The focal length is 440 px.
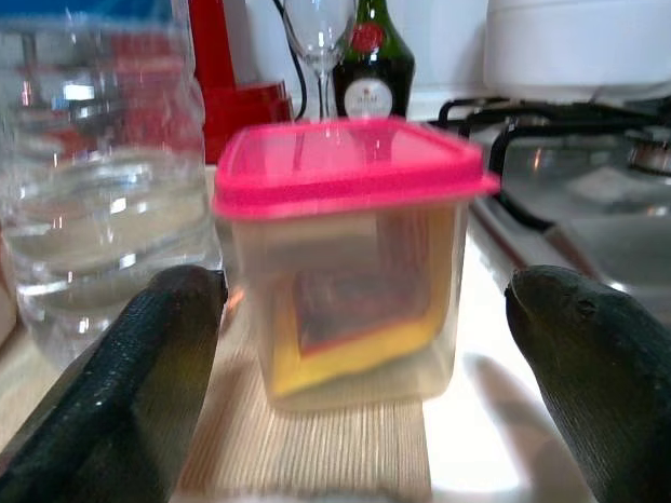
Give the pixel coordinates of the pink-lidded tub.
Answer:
[352,259]

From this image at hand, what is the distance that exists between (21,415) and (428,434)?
0.110m

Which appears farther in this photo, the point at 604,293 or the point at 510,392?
the point at 510,392

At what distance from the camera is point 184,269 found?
93 millimetres

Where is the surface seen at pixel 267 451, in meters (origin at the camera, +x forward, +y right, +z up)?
(0.106, -0.017, -0.049)

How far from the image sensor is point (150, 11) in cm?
10.7

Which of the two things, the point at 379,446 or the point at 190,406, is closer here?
the point at 190,406

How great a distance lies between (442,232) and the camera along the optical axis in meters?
0.100

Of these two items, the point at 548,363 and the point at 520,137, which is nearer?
the point at 548,363

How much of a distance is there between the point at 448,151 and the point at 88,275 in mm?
101

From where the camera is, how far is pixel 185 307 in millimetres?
77

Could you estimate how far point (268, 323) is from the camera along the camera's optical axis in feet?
0.342

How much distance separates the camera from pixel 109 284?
0.123m

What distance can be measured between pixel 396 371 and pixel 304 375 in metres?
0.024

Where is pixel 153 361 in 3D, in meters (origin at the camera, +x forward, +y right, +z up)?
(0.064, -0.026, -0.016)

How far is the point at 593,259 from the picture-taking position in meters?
0.160

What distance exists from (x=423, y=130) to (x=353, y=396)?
0.252 feet

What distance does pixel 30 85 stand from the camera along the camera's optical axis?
98 mm
